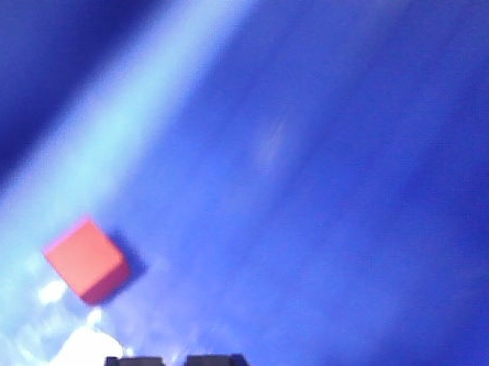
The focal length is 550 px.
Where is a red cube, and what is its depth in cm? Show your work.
Location: (88, 261)
Endpoints: (66, 234), (113, 290)
Apparent size = sqrt((113 - 66)^2 + (290 - 234)^2) = 73 px
True size ≈ 4.7 cm
Distance = focal length * true size / apparent size = 550 * 4.7 / 73 = 35.4 cm
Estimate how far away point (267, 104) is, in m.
0.40
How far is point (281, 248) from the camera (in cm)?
36.3
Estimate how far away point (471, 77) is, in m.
0.40
